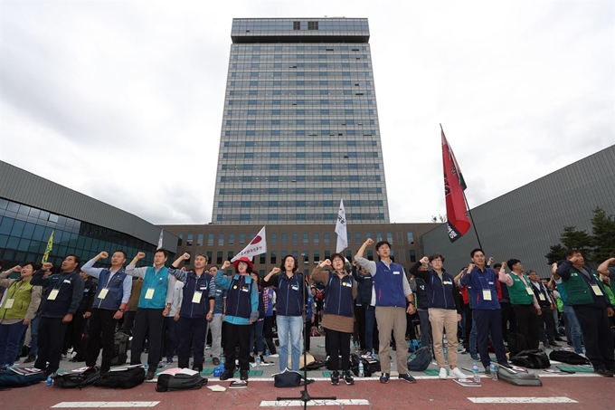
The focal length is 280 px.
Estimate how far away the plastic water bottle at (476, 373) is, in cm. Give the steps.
Edge pixels: (474, 361), (477, 383)
Physical size ~ 37.8 cm
Size in the image = sqrt((477 - 474)**2 + (383 - 361)**2) = 22 px
Depth = focal length * physical size / size in the image = 280 * 37.8 / 22 = 481.1 cm
